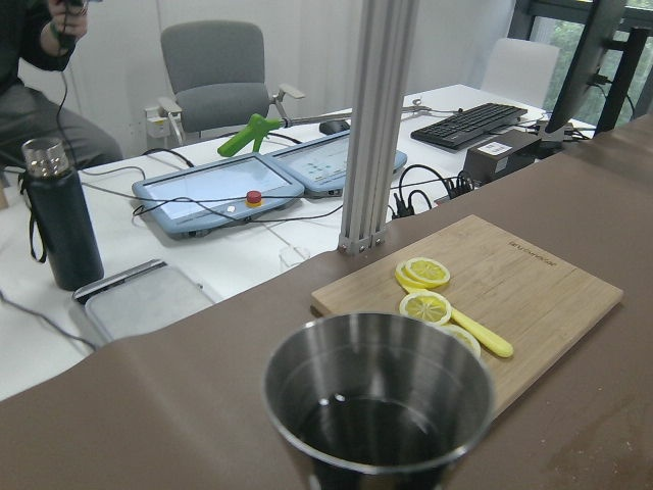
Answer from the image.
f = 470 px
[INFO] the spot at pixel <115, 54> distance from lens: 215.4 centimeters.
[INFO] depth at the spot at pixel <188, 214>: 88.0 centimeters.
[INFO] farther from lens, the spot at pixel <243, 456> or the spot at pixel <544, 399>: The spot at pixel <544, 399>.
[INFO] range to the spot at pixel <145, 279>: 71.2 centimeters.
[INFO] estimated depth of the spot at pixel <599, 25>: 93.6 centimeters.
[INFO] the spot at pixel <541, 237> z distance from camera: 73.5 centimeters.
